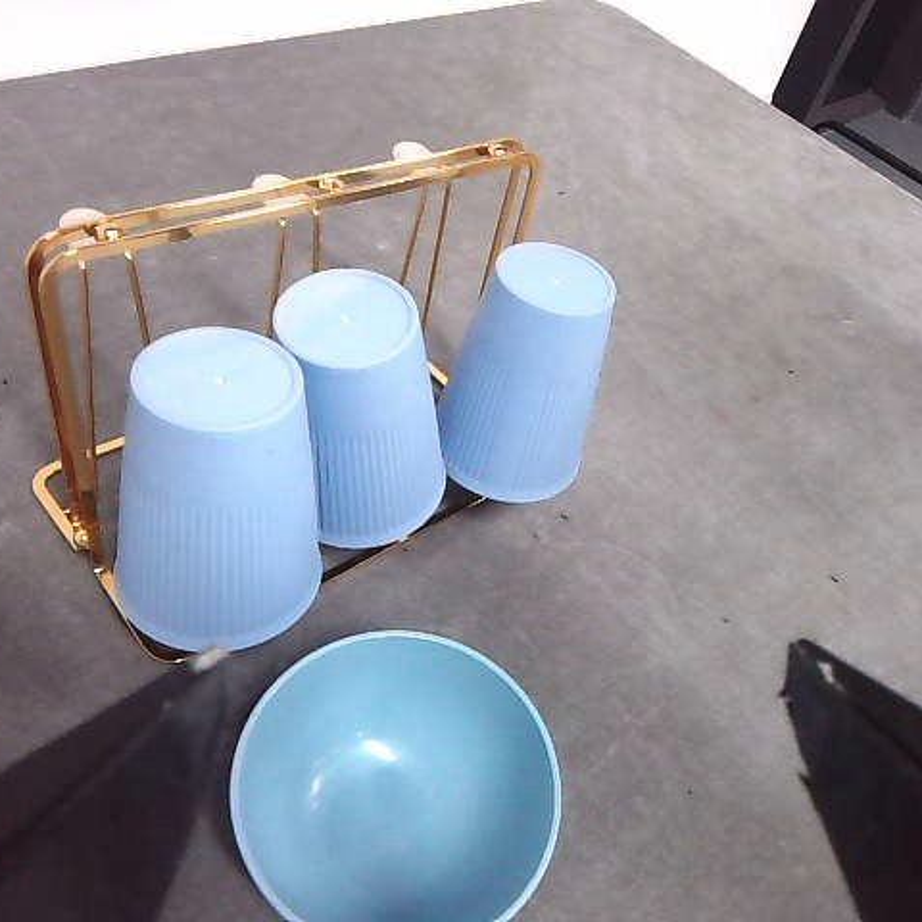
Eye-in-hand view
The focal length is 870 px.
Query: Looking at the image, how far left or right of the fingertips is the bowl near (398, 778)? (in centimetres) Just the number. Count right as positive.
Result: -4.7
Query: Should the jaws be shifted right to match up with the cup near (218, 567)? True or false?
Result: False.
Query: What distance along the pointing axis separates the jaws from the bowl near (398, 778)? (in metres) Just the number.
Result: 0.191
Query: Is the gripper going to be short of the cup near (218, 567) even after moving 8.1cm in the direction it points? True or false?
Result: True.
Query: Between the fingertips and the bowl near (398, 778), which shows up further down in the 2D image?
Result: The bowl near (398, 778).
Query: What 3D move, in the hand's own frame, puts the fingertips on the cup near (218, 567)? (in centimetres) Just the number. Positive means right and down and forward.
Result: (-10.7, 7.8, 18.2)
